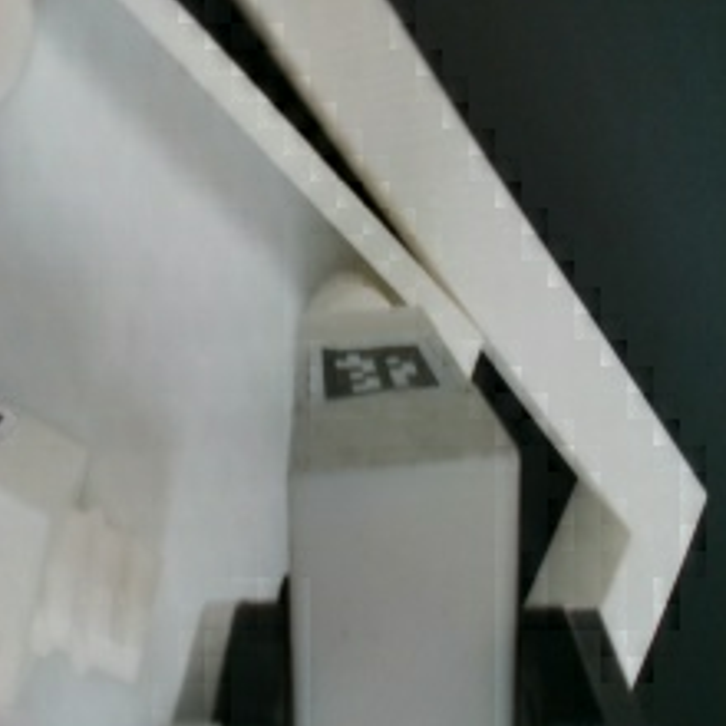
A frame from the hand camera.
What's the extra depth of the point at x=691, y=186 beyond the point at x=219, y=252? 1.1 inches
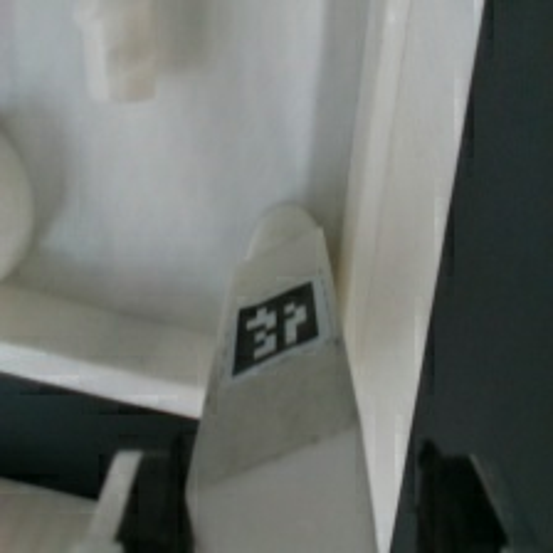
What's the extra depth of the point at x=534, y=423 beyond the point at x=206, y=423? 3.6 inches
